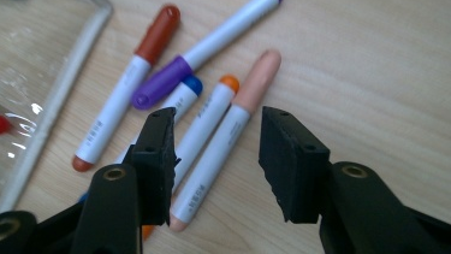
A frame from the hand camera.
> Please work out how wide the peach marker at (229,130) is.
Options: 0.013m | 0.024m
0.013m
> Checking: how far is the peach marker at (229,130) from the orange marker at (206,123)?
0.016m.
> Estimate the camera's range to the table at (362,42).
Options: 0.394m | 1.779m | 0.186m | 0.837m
0.186m
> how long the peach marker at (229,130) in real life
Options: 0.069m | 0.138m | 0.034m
0.138m
